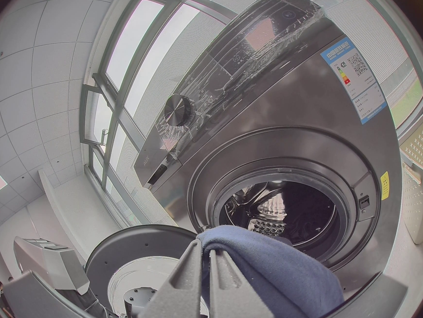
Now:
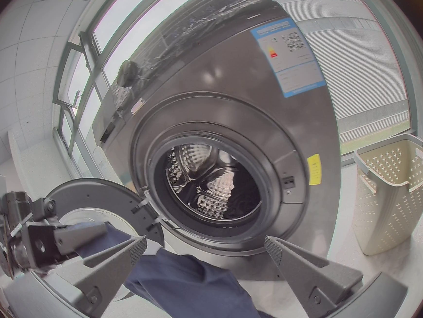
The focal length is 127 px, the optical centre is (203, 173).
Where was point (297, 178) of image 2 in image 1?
[371, 196]
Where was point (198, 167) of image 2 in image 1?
[246, 191]
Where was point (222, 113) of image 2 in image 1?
[304, 146]
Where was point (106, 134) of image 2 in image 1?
[156, 176]
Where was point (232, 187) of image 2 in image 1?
[286, 207]
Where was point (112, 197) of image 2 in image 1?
[173, 242]
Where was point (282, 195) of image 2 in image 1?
[357, 214]
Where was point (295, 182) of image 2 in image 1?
[369, 200]
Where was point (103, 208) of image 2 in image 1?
[163, 255]
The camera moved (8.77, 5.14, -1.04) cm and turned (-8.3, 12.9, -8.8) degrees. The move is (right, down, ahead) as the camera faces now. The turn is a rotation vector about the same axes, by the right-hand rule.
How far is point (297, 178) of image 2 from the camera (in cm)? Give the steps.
Match in image 1: (371, 196)
Lens distortion: too large to triangulate
Depth: about 18.6 cm
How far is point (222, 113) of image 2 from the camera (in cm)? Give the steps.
Match in image 1: (304, 146)
Lens distortion: too large to triangulate
Depth: about 18.9 cm
